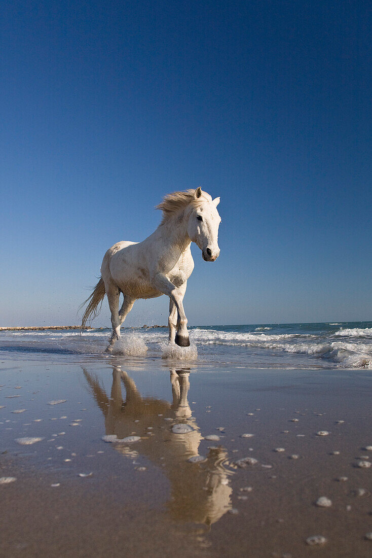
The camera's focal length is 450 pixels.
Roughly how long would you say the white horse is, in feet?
6.5 ft
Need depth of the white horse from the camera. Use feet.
15.2 ft
